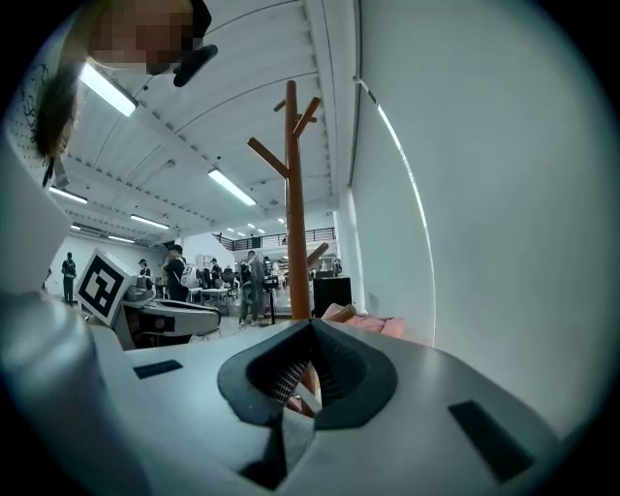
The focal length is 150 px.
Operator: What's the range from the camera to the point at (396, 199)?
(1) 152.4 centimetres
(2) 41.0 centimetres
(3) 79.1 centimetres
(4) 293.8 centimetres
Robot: 3
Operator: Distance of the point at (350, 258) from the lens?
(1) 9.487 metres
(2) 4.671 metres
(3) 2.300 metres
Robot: 3
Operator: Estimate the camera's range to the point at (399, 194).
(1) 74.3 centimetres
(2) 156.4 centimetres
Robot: 1
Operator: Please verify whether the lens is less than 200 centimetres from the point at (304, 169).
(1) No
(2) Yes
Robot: 1
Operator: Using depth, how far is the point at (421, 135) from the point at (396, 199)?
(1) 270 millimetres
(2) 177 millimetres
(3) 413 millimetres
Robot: 3
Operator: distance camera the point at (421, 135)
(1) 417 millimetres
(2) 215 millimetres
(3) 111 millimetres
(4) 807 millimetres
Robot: 1
